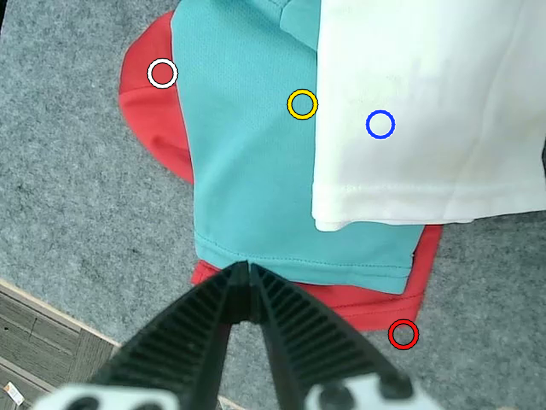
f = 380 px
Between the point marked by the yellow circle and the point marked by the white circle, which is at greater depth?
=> The point marked by the white circle is more distant.
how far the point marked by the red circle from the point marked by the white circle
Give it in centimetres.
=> About 22.5 cm.
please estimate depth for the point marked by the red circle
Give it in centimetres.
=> The camera is 25.4 cm from the point marked by the red circle.
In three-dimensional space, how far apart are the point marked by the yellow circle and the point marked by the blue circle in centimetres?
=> They're about 3.7 cm apart.
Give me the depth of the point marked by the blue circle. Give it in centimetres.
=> Approximately 17.7 cm.
